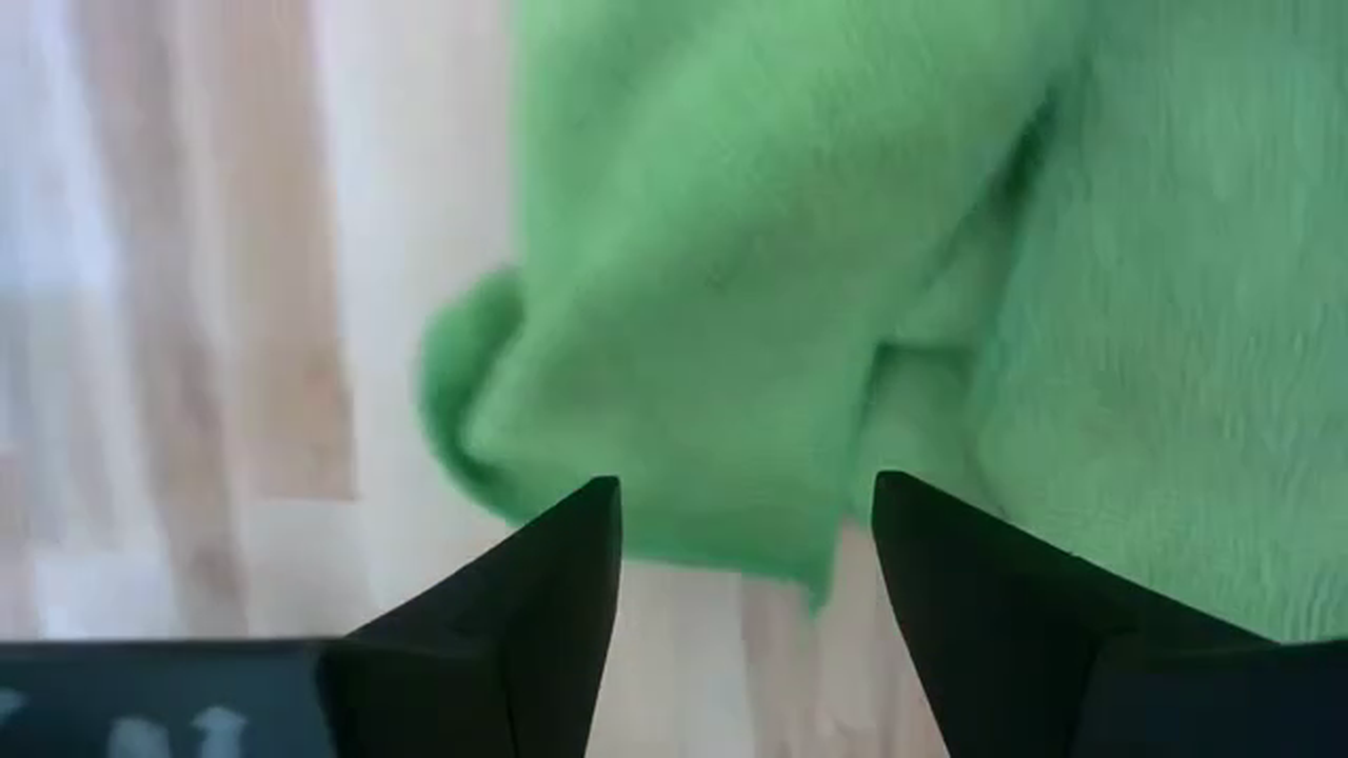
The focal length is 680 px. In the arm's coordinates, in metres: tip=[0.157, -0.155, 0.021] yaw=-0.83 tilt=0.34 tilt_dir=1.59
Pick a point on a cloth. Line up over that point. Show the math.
Cloth: pixel (845, 274)
Spot straight below the gripper: (764, 469)
Offset right in the image ≈ 0.015 m
Offset up in the image ≈ 0.037 m
Image right, in the arm's axes = (cos(yaw), sin(yaw)) = (cos(-0.83), sin(-0.83)) = (0.675, -0.738)
Image up, in the arm's axes = (-sin(yaw), cos(yaw)) = (0.738, 0.675)
Move = offset right × image right + offset up × image up = 0.015 × (0.675, -0.738) + 0.037 × (0.738, 0.675) = (0.037, 0.014) m
Target = tip + move = (0.157, -0.155) + (0.037, 0.014) = (0.194, -0.141) m
Length of the move = √(0.037² + 0.014²) = 0.040 m
Already lined up (within 0.02 m)? 0.040 ≥ 0.02, so no
